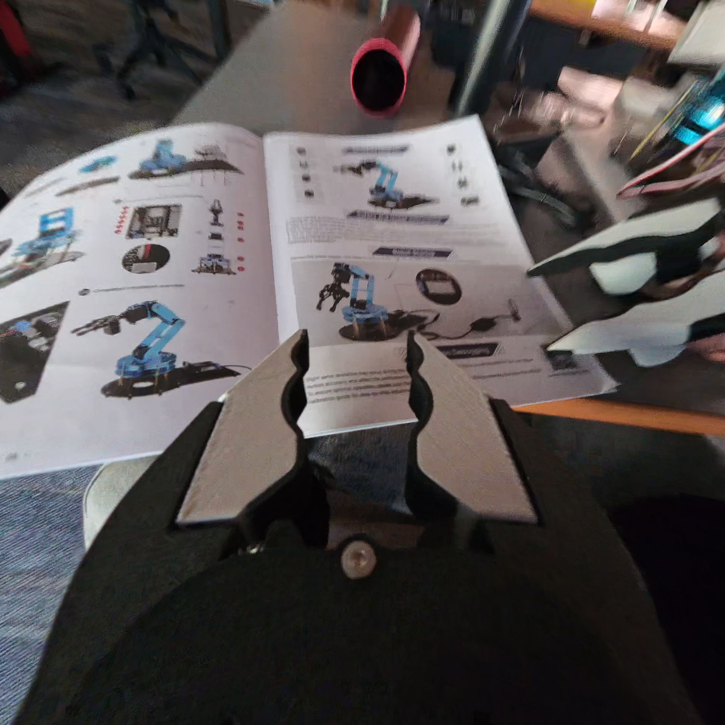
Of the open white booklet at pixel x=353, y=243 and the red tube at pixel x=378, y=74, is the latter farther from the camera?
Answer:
Yes.
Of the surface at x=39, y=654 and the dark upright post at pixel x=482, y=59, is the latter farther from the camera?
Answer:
No.
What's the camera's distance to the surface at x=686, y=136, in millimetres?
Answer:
Around 343 millimetres.
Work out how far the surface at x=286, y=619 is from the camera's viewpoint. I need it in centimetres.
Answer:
Around 4.5 centimetres.
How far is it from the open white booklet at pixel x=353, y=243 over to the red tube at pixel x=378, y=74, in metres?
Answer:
Around 0.282 metres.
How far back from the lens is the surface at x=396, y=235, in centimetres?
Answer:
Around 24.0 centimetres.
